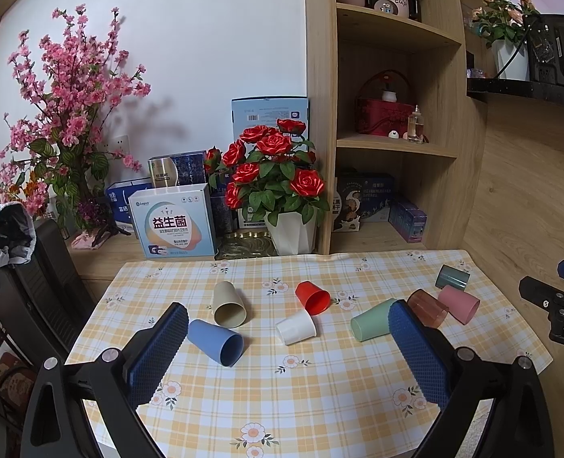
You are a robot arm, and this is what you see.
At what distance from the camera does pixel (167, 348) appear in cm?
8.8

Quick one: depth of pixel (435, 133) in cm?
69.7

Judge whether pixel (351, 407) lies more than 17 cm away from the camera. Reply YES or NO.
YES.

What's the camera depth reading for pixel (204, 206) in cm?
73.8

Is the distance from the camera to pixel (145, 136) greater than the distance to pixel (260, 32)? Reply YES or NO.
YES.

